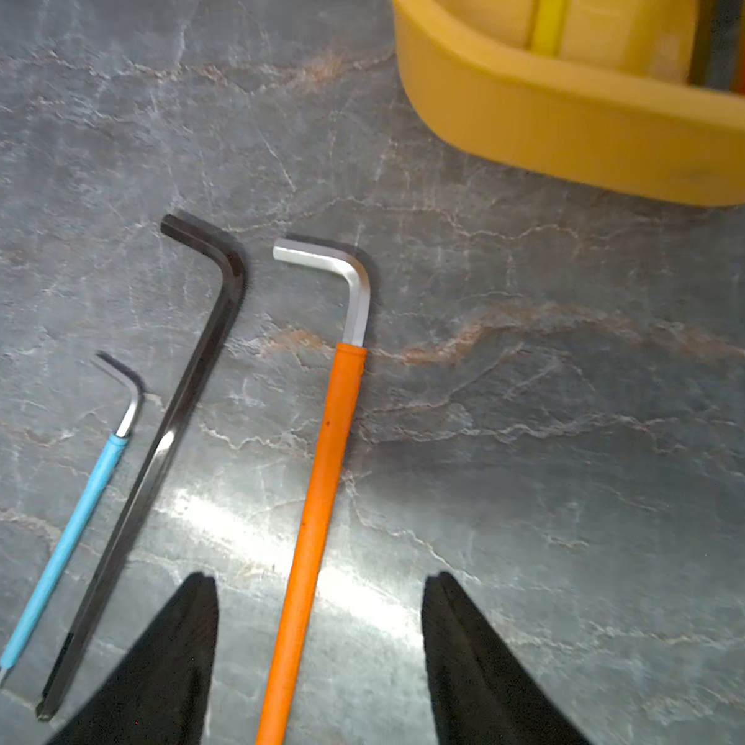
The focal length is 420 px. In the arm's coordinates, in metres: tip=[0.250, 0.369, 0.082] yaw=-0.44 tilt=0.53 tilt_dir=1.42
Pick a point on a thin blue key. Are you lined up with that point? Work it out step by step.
Thin blue key: pixel (77, 528)
Spot straight below the gripper: (343, 513)
Gap right in the image ≈ -0.111 m
Gap up in the image ≈ -0.010 m
Image right, in the arm's axes = (cos(yaw), sin(yaw)) = (cos(-0.44), sin(-0.44)) = (0.905, -0.426)
Image up, in the arm's axes = (-sin(yaw), cos(yaw)) = (0.426, 0.905)
Move = gap right · image right + gap up · image up = -0.111 · (0.905, -0.426) + (-0.010) · (0.426, 0.905) = (-0.105, 0.038) m
New position = tip + move = (0.250, 0.369) + (-0.105, 0.038) = (0.145, 0.407) m
Length of the move = √((-0.105)² + 0.038²) = 0.112 m
Lined up (within 0.02 m)? 0.112 ≥ 0.02, so no
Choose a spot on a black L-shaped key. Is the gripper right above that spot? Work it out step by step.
Black L-shaped key: pixel (166, 439)
Spot straight below the gripper: (343, 513)
Gap right in the image ≈ -0.071 m
Gap up in the image ≈ 0.025 m
Image right, in the arm's axes = (cos(yaw), sin(yaw)) = (cos(-0.44), sin(-0.44)) = (0.905, -0.426)
Image up, in the arm's axes = (-sin(yaw), cos(yaw)) = (0.426, 0.905)
Move = gap right · image right + gap up · image up = -0.071 · (0.905, -0.426) + 0.025 · (0.426, 0.905) = (-0.054, 0.053) m
New position = tip + move = (0.250, 0.369) + (-0.054, 0.053) = (0.196, 0.422) m
Length of the move = √((-0.054)² + 0.053²) = 0.076 m
Lined up (within 0.02 m)? 0.076 ≥ 0.02, so no
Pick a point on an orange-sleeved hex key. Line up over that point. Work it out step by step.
Orange-sleeved hex key: pixel (323, 464)
Spot straight below the gripper: (343, 513)
Gap right in the image ≈ -0.007 m
Gap up in the image ≈ 0.019 m
Image right, in the arm's axes = (cos(yaw), sin(yaw)) = (cos(-0.44), sin(-0.44)) = (0.905, -0.426)
Image up, in the arm's axes = (-sin(yaw), cos(yaw)) = (0.426, 0.905)
Move = gap right · image right + gap up · image up = -0.007 · (0.905, -0.426) + 0.019 · (0.426, 0.905) = (0.002, 0.020) m
New position = tip + move = (0.250, 0.369) + (0.002, 0.020) = (0.252, 0.389) m
Length of the move = √(0.002² + 0.020²) = 0.02010 m
Lined up before the move (within 0.02 m)? 0.02010 ≥ 0.02, so no
